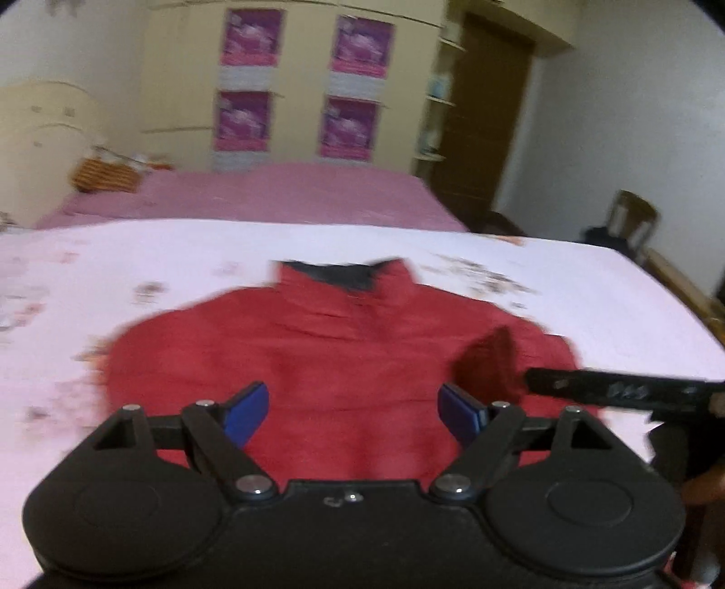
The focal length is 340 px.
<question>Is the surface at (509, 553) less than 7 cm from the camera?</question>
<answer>Yes.</answer>
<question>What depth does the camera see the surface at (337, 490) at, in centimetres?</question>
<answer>5.9 cm.</answer>
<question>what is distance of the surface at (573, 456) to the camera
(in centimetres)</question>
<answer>That's 6.1 cm.</answer>
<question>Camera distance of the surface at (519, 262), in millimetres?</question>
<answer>The camera is 580 mm from the surface at (519, 262).</answer>
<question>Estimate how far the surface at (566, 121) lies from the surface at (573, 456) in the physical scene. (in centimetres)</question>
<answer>322.4 cm</answer>
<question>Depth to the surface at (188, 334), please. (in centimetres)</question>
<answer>28.8 cm, roughly.</answer>
